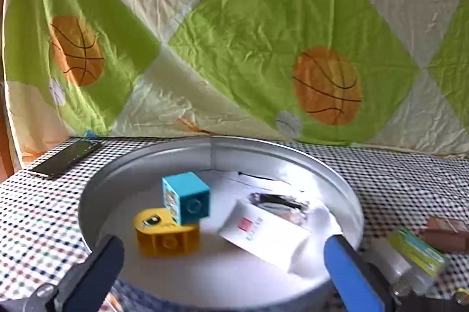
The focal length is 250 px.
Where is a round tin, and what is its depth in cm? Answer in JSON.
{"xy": [313, 301], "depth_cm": 13.3}
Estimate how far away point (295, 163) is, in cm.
31.2
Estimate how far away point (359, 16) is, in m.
0.368
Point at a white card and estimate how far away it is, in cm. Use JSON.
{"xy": [267, 241], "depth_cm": 20.7}
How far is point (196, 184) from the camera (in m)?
0.227
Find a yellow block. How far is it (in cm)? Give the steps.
Pixel: (166, 239)
Endpoints: (135, 234), (199, 230)
Span in pixels = √((199 - 135)² + (234 - 230)²) = 64 px
Real span ≈ 5.8 cm
Depth = focal length · real span / span in pixels = 250 · 5.8 / 64 = 22.7 cm
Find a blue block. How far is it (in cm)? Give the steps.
Pixel: (187, 198)
Endpoints: (184, 172), (189, 224)
Span in pixels = √((189 - 184)² + (224 - 172)²) = 52 px
Real span ≈ 4.9 cm
Depth = focal length · real span / span in pixels = 250 · 4.9 / 52 = 23.6 cm
